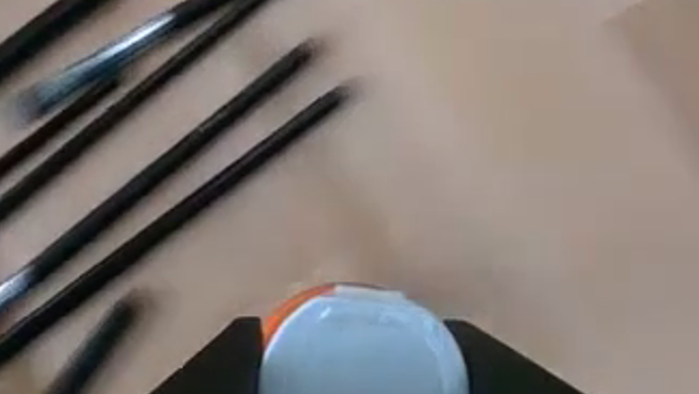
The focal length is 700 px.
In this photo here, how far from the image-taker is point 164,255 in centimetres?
18.9

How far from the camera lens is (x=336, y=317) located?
3.45 inches

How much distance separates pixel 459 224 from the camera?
19.1 centimetres

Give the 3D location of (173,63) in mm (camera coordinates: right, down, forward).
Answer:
(-50, -38, 197)

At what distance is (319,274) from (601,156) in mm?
82

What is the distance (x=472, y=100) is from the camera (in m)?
0.198

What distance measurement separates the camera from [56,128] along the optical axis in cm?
19.4

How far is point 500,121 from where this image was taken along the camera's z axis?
7.74 inches

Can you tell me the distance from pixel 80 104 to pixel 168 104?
2.5cm

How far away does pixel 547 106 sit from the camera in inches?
7.77

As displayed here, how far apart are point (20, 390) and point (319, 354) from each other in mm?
133

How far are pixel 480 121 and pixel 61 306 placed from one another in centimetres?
12.6

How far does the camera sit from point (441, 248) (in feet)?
0.623

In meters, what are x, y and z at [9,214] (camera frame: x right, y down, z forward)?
(-0.097, 0.005, 0.190)

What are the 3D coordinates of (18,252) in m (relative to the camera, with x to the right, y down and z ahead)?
(-0.094, 0.016, 0.189)

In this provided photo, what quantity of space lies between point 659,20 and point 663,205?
0.170 ft

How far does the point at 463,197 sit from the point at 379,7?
0.059 meters

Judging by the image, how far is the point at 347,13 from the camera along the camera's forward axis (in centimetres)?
20.2
